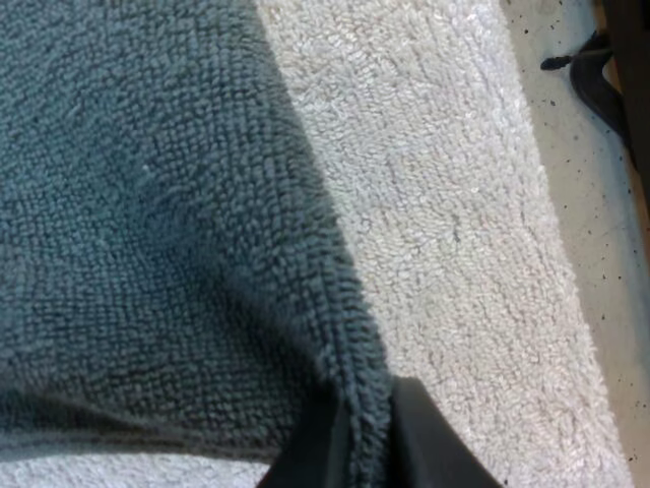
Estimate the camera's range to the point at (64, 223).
It's roughly 141 millimeters from the lens.
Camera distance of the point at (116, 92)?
135 millimeters.
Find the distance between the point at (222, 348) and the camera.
Close to 130 millimeters.
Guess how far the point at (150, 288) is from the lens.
That's 137 millimeters.
